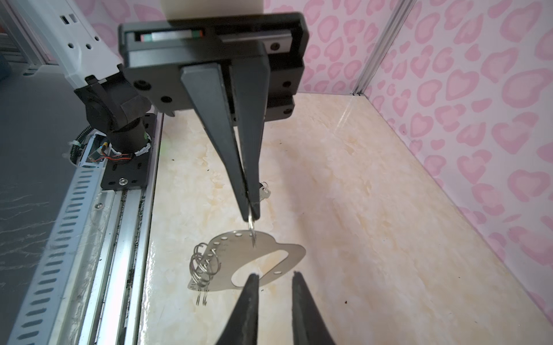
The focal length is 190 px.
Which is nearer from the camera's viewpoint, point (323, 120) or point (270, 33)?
point (270, 33)

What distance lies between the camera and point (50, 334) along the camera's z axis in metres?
0.233

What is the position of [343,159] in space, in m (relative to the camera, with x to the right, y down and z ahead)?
(0.186, -0.035, 0.525)

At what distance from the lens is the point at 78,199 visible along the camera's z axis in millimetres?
327

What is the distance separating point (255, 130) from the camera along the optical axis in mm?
102

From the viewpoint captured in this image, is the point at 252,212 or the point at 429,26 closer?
the point at 252,212

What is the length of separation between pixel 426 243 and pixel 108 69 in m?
0.661

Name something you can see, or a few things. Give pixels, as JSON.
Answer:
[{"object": "keyring", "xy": [210, 265]}]

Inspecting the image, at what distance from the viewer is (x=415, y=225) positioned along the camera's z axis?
0.443m

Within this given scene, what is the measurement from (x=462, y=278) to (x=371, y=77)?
26.61 inches

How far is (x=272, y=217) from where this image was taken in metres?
0.384

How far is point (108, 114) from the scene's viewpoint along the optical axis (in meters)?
0.297

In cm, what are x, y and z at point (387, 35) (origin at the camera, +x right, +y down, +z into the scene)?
(38.9, -44.7, 66.9)

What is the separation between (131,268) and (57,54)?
29.2cm

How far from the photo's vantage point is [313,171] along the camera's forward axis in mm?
476

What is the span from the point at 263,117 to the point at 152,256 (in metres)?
0.312

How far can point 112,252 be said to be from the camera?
0.983 feet

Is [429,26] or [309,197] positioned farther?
[429,26]
